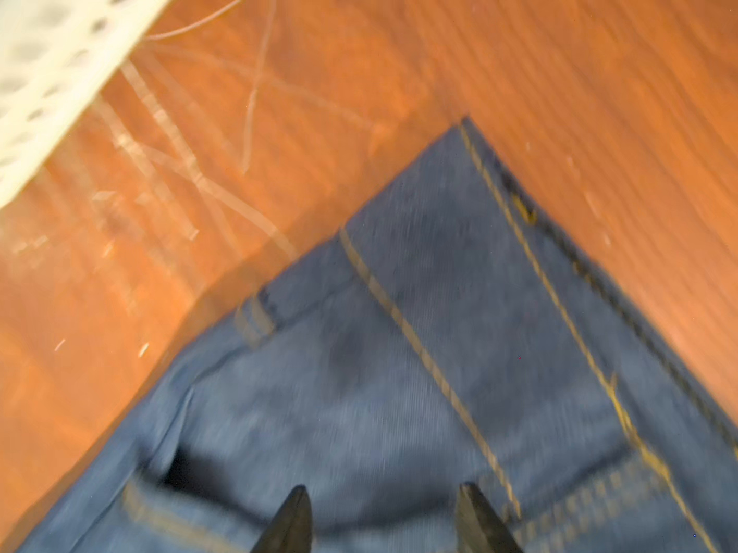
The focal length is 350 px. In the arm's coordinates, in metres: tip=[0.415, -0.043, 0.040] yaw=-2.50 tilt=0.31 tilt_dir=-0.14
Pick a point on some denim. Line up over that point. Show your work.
Denim: pixel (444, 354)
Where the gripper would land: (402, 446)
Offset right in the image ≈ 0.013 m
Offset up in the image ≈ 0.032 m
Image right, in the arm's axes = (cos(yaw), sin(yaw)) = (cos(-2.50), sin(-2.50)) = (-0.801, -0.598)
Image up, in the arm's axes = (-sin(yaw), cos(yaw)) = (0.598, -0.801)
Move = offset right · image right + offset up · image up = 0.013 · (-0.801, -0.598) + 0.032 · (0.598, -0.801) = (0.009, -0.033) m
Goal = tip + move = (0.415, -0.043) + (0.009, -0.033) = (0.424, -0.076) m
Distance to move = √(0.009² + (-0.033)²) = 0.034 m
Lined up to begin with (within 0.02 m)? 0.034 ≥ 0.02, so no
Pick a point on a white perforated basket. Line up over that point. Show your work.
White perforated basket: pixel (10, 66)
Where the gripper would land: (402, 446)
Offset right in the image ≈ -0.095 m
Offset up in the image ≈ 0.105 m
Image right, in the arm's axes = (cos(yaw), sin(yaw)) = (cos(-2.50), sin(-2.50)) = (-0.801, -0.598)
Image up, in the arm's axes = (-sin(yaw), cos(yaw)) = (0.598, -0.801)
Move = offset right · image right + offset up · image up = -0.095 · (-0.801, -0.598) + 0.105 · (0.598, -0.801) = (0.139, -0.027) m
Goal = tip + move = (0.415, -0.043) + (0.139, -0.027) = (0.554, -0.070) m
Distance to move = √(0.139² + (-0.027)²) = 0.142 m
Lined up to begin with (within 0.02 m)? 0.142 ≥ 0.02, so no
